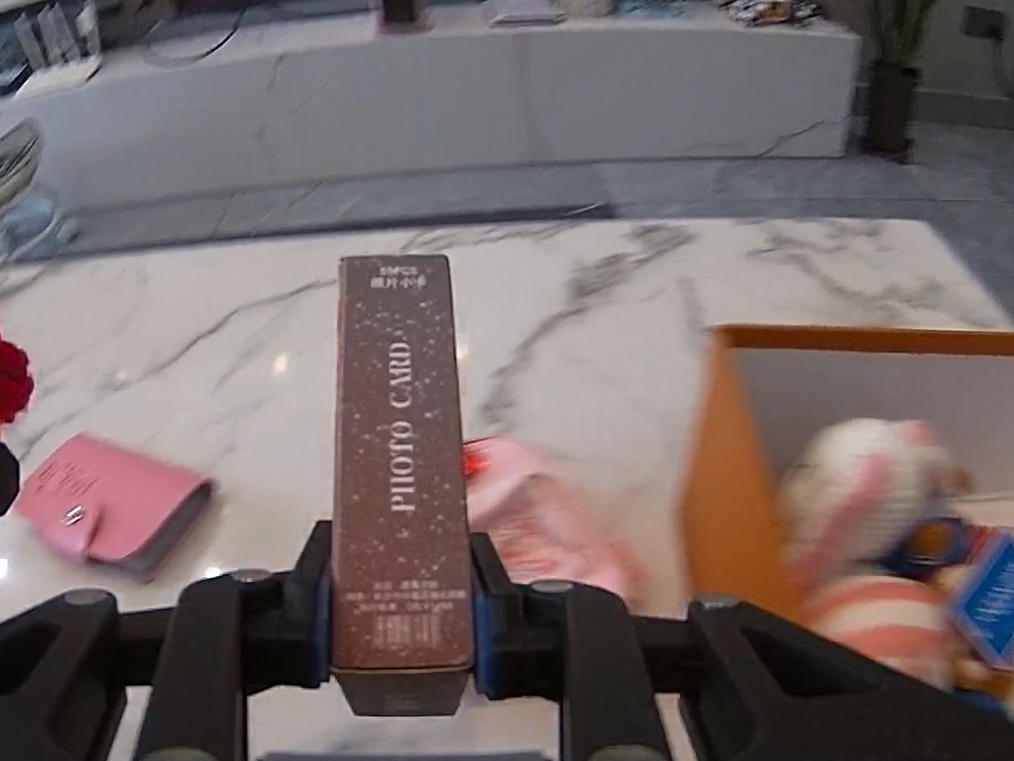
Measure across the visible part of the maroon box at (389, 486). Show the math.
Real size ≈ 1.9 cm
Opposite edges: (335, 486), (464, 486)
Size in the image = 464 − 335 = 129 px
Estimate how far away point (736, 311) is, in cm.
48.9
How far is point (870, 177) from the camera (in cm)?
146.0
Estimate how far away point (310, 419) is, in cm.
44.8
